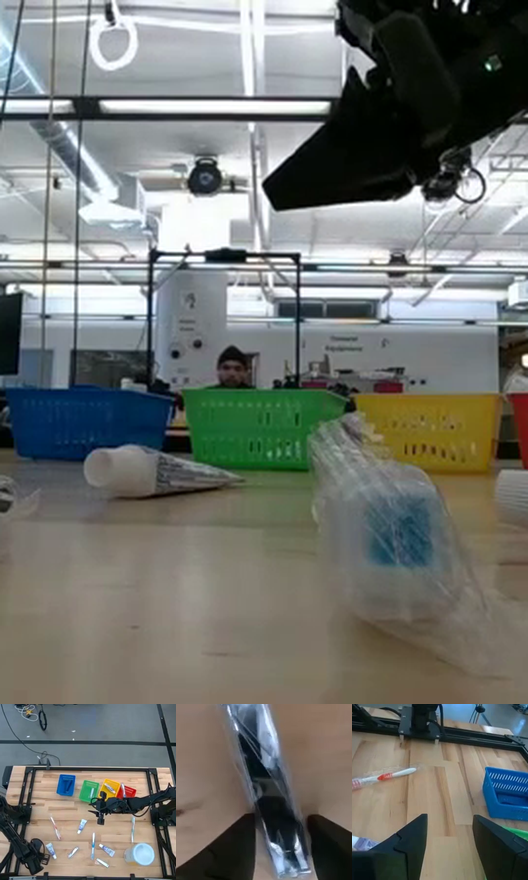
Query: Which is the far one, pixel (329, 767) or pixel (339, 855)?
(A) pixel (329, 767)
(B) pixel (339, 855)
Result: A
Query: pixel (267, 873) vs the wrapped dark razor seen at (262, 787), which is further away
(A) the wrapped dark razor seen at (262, 787)
(B) pixel (267, 873)
Result: B
Query: Find the depth of pixel (329, 785).
(A) 107 mm
(B) 49 mm
(C) 235 mm
Result: A
Query: how far is pixel (339, 855) from the wrapped dark razor seen at (262, 787) in real life
(A) 77 mm
(B) 36 mm
Result: B
Query: how much further is pixel (178, 824) than pixel (222, 731) from the cam
(A) 23 mm
(B) 45 mm
Result: A
Query: Find the distance between pixel (178, 824) and pixel (329, 767).
(A) 70 mm
(B) 34 mm
Result: A
